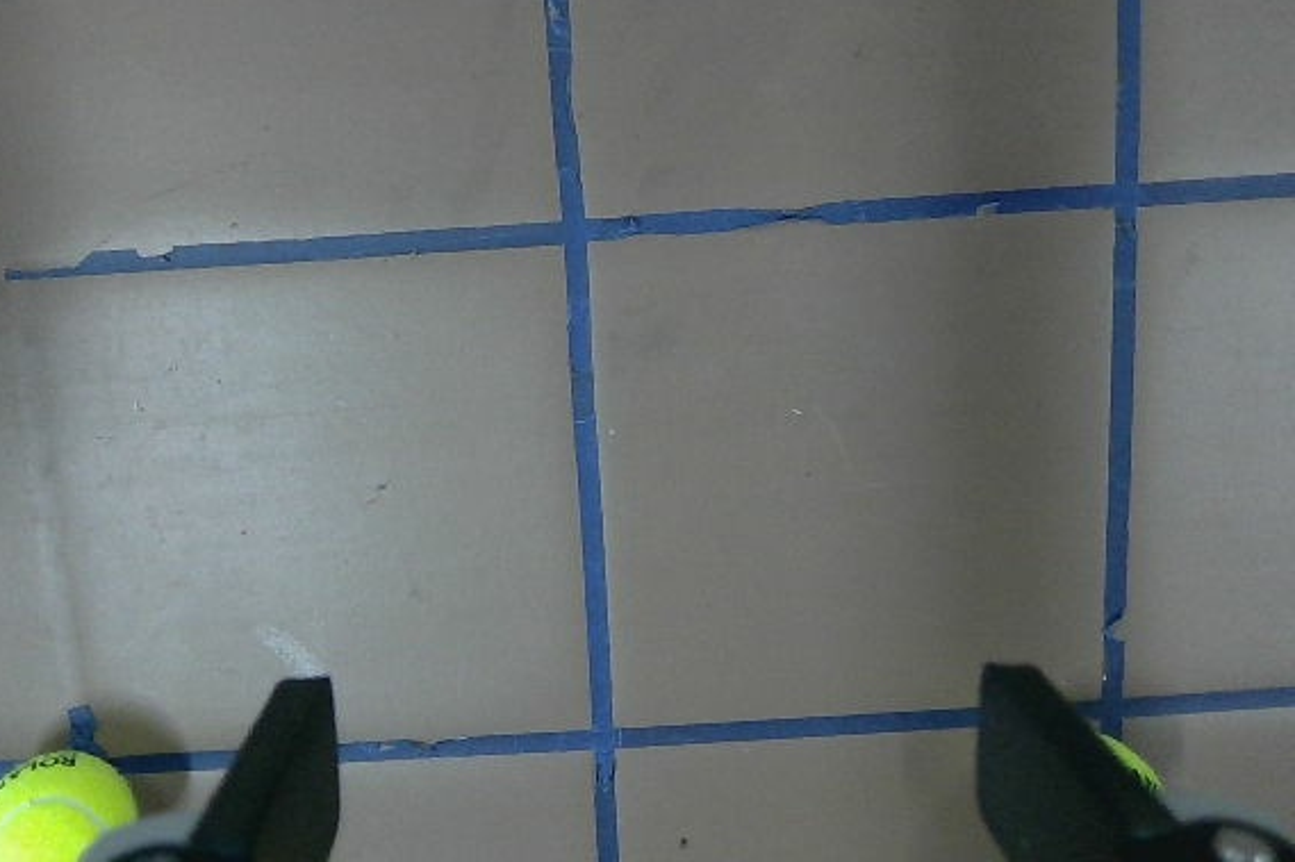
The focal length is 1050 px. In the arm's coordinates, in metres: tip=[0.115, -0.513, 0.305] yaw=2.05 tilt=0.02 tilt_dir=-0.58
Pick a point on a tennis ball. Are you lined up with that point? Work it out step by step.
Tennis ball: at (53, 806)
Spot straight below the gripper: (613, 376)
Offset right in the image ~ -0.240 m
Offset up in the image ~ -0.176 m
Image right, in the arm's axes = (cos(yaw), sin(yaw)) = (cos(2.05), sin(2.05)) = (-0.461, 0.887)
Image up, in the arm's axes = (-sin(yaw), cos(yaw)) = (-0.887, -0.461)
Move = offset right * image right + offset up * image up = -0.240 * (-0.461, 0.887) + (-0.176) * (-0.887, -0.461) = (0.267, -0.132) m
Goal = tip + move = (0.115, -0.513) + (0.267, -0.132) = (0.382, -0.645) m
Distance to move = sqrt(0.267**2 + (-0.132)**2) = 0.298 m
Lined up (within 0.02 m)? 0.298 >= 0.02, so no
